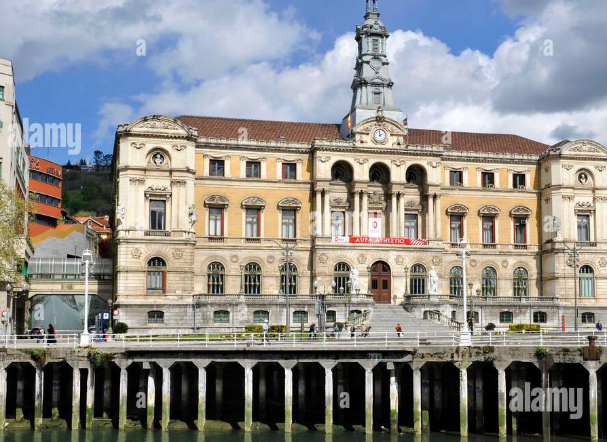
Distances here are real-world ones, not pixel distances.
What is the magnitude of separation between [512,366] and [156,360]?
68.6 feet

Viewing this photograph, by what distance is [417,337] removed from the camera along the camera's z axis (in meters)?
49.6

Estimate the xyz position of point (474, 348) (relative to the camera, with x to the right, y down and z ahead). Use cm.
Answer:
(984, 731, 4670)

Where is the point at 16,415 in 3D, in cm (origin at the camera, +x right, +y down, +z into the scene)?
(-1744, 1186, 5069)

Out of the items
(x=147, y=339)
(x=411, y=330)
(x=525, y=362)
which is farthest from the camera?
(x=411, y=330)

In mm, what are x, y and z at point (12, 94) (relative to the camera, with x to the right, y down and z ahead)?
(-23830, -10349, 69499)

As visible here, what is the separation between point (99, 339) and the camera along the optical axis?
185ft

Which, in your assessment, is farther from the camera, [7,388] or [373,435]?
[7,388]

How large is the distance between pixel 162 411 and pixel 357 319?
2697cm

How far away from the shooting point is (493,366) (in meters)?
48.3

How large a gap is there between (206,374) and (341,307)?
74.1ft

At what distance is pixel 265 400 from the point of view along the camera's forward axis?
51.5m

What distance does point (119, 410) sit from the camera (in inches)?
1936

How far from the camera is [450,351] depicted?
4707 cm

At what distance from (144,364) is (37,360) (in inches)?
246

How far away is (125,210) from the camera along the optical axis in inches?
3153

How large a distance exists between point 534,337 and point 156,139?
1832 inches

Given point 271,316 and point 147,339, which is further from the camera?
point 271,316

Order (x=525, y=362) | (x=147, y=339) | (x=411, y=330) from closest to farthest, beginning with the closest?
1. (x=525, y=362)
2. (x=147, y=339)
3. (x=411, y=330)

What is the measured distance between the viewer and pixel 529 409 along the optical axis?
46.2m

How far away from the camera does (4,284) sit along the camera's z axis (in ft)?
218

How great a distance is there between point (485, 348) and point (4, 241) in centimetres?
3652
